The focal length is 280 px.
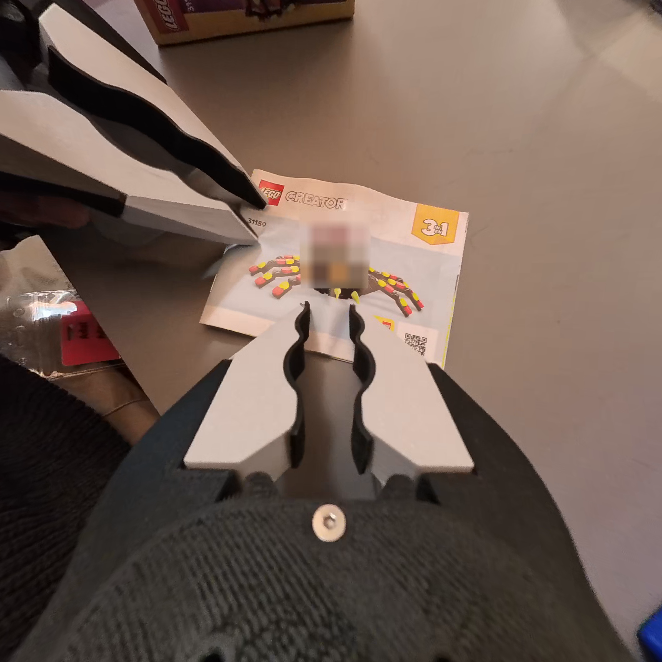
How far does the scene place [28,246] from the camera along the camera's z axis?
0.763 feet

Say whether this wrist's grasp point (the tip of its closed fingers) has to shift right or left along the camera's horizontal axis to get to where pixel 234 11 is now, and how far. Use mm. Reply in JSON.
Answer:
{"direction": "left", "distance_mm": 63}

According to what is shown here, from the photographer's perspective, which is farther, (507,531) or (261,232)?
(261,232)

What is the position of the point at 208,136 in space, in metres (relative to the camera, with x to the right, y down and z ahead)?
(-0.060, -0.095, 0.136)

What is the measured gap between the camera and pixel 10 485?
5.16 inches

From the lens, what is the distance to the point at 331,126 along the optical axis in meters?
0.181

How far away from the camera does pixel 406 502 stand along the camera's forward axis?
5.3 centimetres

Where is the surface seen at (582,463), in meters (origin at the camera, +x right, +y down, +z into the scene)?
(0.127, 0.067, 0.141)

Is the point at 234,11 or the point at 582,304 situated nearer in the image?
the point at 582,304

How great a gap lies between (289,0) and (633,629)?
15.47 inches

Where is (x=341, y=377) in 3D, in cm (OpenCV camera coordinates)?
(0.6, 2.5, 15.0)

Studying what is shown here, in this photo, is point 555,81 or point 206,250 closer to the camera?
point 206,250

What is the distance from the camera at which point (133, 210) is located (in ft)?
0.362

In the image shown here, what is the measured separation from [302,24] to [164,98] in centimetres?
14.1

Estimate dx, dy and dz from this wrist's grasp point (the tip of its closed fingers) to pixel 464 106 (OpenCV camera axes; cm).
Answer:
(8.8, -13.4, 3.1)

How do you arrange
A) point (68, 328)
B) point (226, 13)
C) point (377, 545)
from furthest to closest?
point (68, 328) > point (226, 13) > point (377, 545)

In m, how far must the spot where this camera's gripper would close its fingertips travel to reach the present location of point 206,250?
0.082

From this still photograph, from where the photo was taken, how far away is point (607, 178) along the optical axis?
0.565 feet

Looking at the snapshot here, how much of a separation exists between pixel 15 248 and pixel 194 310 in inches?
8.16

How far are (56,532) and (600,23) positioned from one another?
446 mm

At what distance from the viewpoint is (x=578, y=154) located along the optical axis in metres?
0.176

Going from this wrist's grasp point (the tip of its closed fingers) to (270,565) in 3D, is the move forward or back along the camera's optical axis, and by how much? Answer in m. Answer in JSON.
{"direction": "back", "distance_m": 0.108}

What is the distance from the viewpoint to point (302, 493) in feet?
0.457

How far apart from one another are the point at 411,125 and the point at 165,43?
0.178m

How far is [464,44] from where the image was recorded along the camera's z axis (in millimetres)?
193

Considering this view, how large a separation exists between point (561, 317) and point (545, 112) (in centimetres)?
13.8

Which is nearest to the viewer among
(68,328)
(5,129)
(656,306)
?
(5,129)
